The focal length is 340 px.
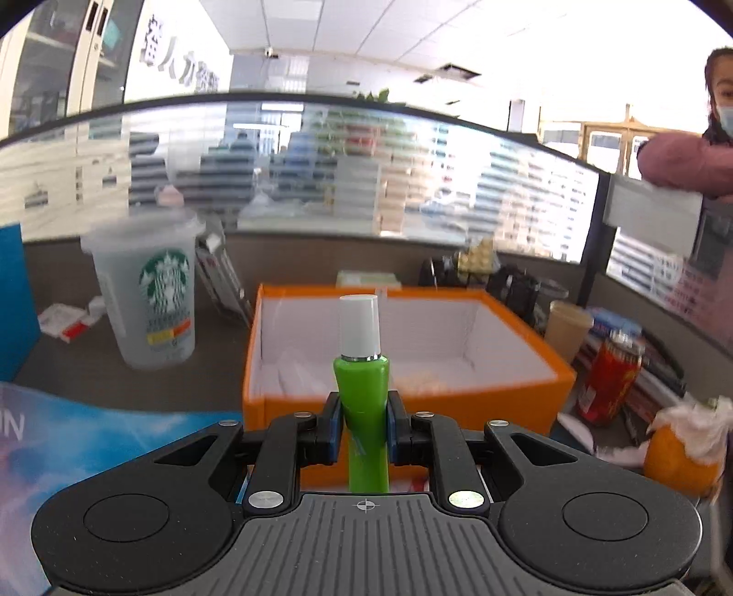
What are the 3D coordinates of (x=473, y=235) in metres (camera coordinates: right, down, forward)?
(0.184, -0.142, 0.569)

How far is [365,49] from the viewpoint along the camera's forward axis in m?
3.417

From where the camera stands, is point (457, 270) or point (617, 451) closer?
point (617, 451)

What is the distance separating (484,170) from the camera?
0.520m

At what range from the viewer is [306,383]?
15.29 inches

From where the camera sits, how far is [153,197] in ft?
1.435

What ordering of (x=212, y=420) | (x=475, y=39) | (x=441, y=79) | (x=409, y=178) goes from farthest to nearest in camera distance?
(x=441, y=79), (x=475, y=39), (x=409, y=178), (x=212, y=420)

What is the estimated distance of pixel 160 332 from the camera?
1.141 ft

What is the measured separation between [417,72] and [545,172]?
4.957m

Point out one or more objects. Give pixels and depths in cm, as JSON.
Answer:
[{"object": "green tube", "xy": [362, 381], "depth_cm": 11.4}, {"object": "orange box", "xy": [456, 407], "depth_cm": 24.1}]

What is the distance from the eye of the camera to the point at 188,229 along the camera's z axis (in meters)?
0.332

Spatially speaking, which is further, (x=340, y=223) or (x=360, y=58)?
(x=360, y=58)

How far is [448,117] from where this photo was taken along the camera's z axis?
1.534 feet

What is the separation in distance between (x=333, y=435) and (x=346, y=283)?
43.1 centimetres

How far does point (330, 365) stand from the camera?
42.8 cm

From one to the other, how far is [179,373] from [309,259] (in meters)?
0.263

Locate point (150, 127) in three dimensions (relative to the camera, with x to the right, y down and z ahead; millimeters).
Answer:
(-334, -290, 385)

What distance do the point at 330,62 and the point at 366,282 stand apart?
15.865 ft
